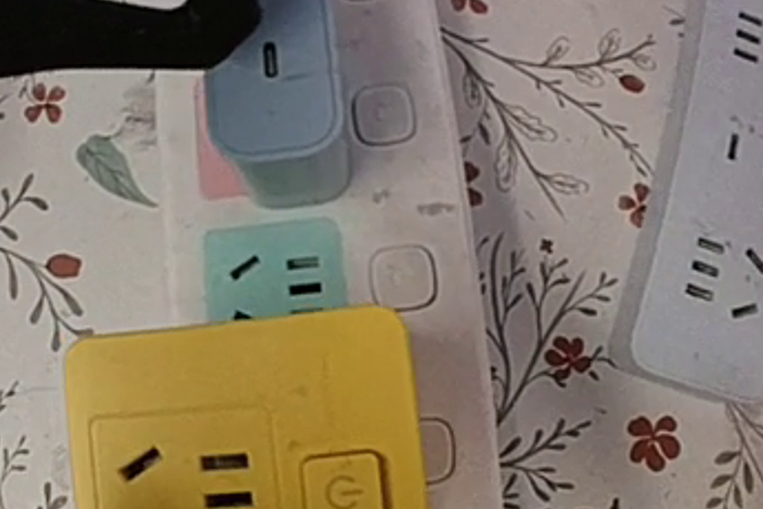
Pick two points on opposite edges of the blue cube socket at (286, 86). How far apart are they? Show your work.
Real span ≈ 2.7 cm
Edges: (206, 95), (340, 80)
Span in the image = sqrt((340 - 206)^2 + (95 - 80)^2) = 135 px
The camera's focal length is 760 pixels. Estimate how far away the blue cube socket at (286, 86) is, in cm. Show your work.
Distance from the camera = focal length * real span / span in the image = 760 * 2.7 / 135 = 15.2 cm
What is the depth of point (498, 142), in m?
0.21
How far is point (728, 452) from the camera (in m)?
0.18
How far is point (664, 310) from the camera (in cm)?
17.1
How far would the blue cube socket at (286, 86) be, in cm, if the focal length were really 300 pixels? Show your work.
Distance from the camera = focal length * real span / span in the image = 300 * 2.7 / 135 = 6.0 cm
